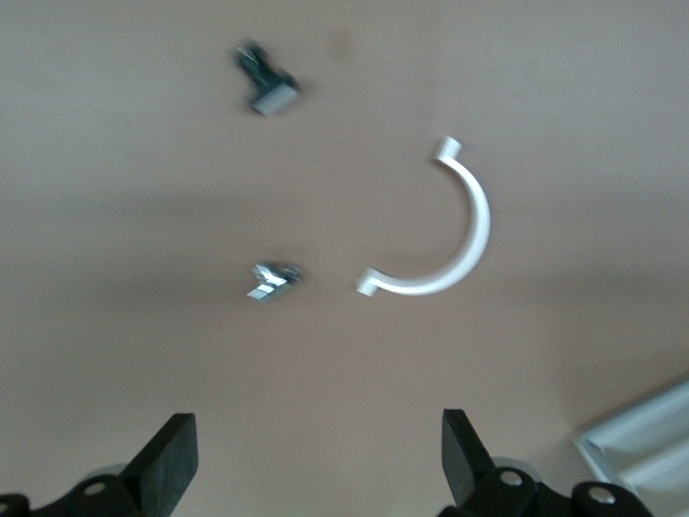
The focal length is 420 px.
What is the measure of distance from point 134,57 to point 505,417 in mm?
604

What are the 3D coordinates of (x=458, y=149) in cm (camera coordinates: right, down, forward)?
(11.8, -12.2, 44.6)

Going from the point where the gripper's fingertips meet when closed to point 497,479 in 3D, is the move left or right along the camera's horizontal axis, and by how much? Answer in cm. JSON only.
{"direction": "right", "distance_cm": 4.8}

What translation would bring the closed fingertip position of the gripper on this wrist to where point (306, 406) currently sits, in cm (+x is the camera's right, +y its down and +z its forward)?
(-4.3, 12.3, 37.5)

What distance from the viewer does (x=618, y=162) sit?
451 mm

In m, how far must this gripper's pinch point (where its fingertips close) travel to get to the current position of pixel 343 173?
0.329

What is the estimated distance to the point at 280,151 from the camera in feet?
1.459

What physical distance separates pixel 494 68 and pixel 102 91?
40.2cm

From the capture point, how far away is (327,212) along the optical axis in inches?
18.29

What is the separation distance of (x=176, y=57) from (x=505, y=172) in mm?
363

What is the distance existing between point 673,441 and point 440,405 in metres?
0.302

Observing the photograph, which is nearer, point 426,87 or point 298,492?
point 426,87

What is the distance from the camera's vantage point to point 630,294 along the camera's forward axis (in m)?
0.498

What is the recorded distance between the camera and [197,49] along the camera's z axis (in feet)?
1.358

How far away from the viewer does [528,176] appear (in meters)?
0.455

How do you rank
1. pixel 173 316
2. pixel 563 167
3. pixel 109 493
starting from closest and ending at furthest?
pixel 109 493 < pixel 563 167 < pixel 173 316

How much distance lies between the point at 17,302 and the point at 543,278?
624 millimetres

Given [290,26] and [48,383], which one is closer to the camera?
[290,26]

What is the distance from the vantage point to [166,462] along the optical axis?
125 millimetres

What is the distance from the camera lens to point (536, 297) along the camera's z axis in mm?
498

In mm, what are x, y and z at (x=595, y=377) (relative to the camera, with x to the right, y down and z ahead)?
(318, 147, 531)

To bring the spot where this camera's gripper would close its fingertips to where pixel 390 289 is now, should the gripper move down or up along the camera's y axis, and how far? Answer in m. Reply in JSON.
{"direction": "up", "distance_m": 0.033}

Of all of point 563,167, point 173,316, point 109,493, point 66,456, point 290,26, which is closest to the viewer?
point 109,493

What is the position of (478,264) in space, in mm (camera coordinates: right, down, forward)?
(152, 1, 484)

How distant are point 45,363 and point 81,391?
0.055 m

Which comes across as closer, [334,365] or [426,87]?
[426,87]

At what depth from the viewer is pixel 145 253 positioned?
47.6 cm
